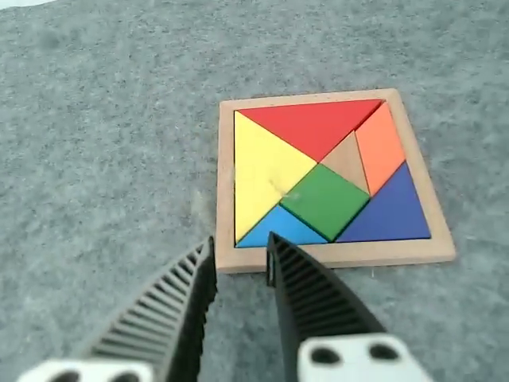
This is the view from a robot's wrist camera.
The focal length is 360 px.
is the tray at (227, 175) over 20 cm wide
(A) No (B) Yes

(A)

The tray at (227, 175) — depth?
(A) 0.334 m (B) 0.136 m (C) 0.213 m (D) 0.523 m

(C)

